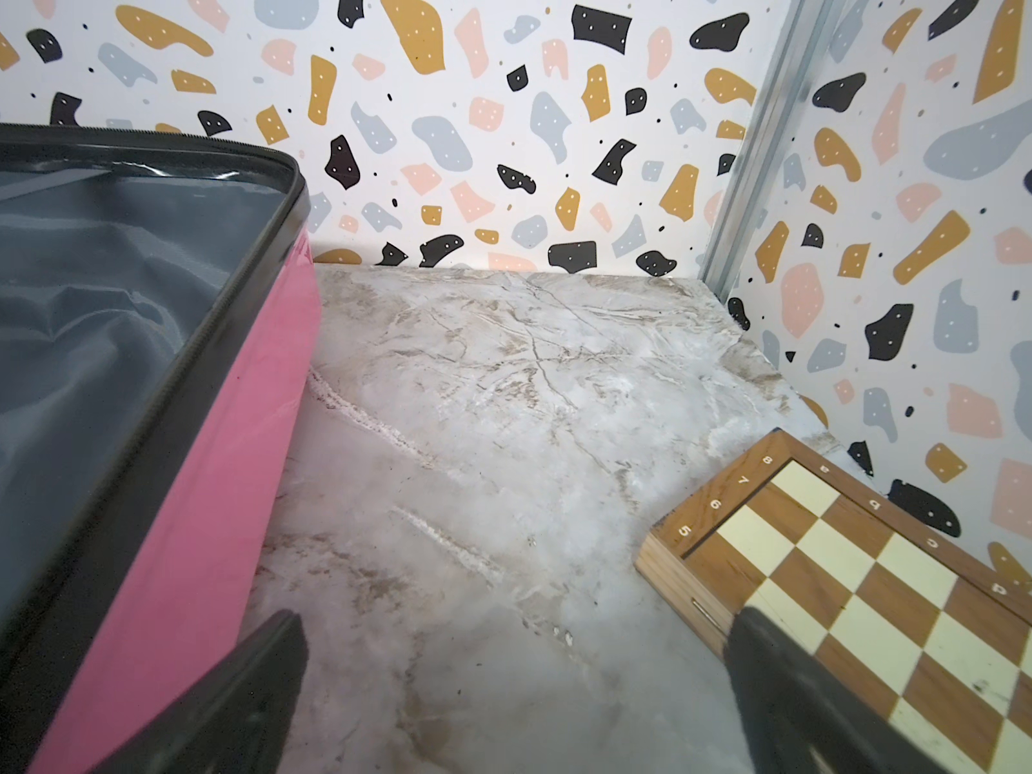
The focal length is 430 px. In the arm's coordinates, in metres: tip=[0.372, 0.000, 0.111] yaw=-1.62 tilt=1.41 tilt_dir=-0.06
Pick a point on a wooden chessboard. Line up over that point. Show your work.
Wooden chessboard: at (997, 686)
Spot straight below the gripper: below the picture
Gap right in the picture ≈ 0.183 m
Gap up in the picture ≈ 0.024 m
Picture right, in the arm's axes = (cos(yaw), sin(yaw)) = (cos(-1.62), sin(-1.62)) = (-0.049, -0.999)
Picture up, in the arm's axes = (-sin(yaw), cos(yaw)) = (0.999, -0.049)
Move = gap right * picture right + gap up * picture up = 0.183 * (-0.049, -0.999) + 0.024 * (0.999, -0.049) = (0.015, -0.184) m
Target = tip + move = (0.372, 0.000) + (0.015, -0.184) = (0.387, -0.184) m
Length of the move = sqrt(0.015^2 + (-0.184)^2) = 0.185 m
Already lined up (within 0.02 m)? 0.185 >= 0.02, so no
